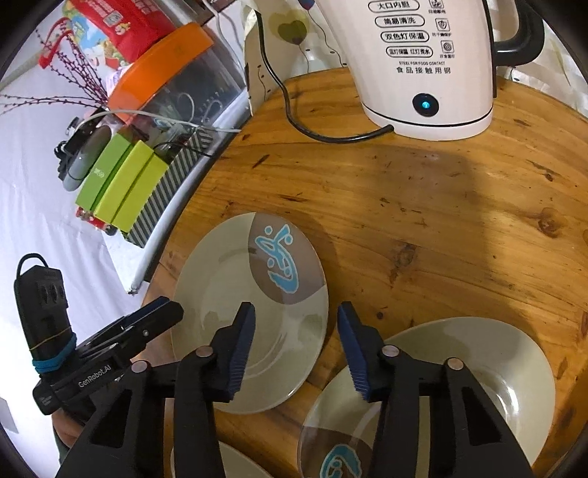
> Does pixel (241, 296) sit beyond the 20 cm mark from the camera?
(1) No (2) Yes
1
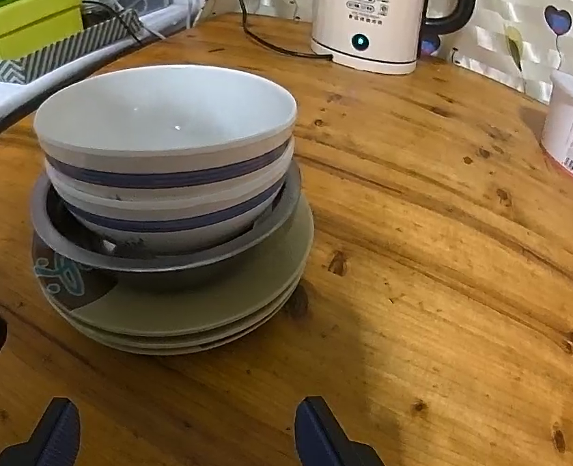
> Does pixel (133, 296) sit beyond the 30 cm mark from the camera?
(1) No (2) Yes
1
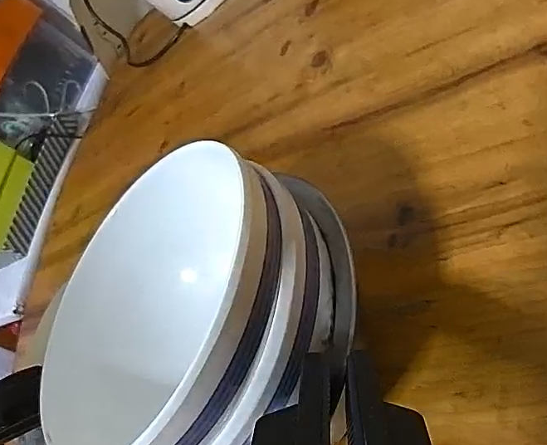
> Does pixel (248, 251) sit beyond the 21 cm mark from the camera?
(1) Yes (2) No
2
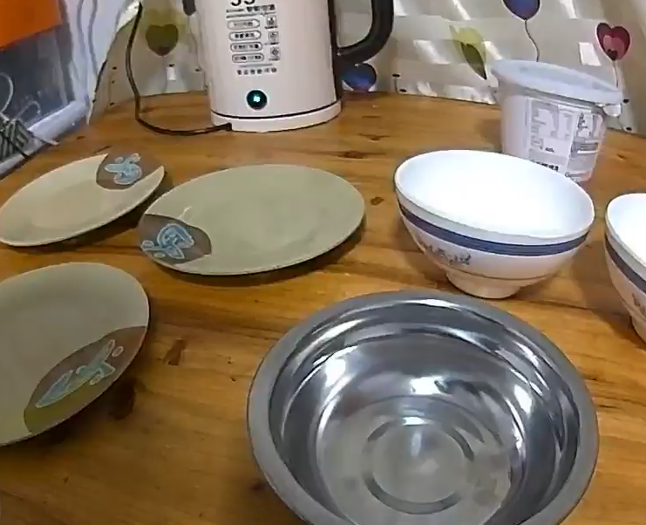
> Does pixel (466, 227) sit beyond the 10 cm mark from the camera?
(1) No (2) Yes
2
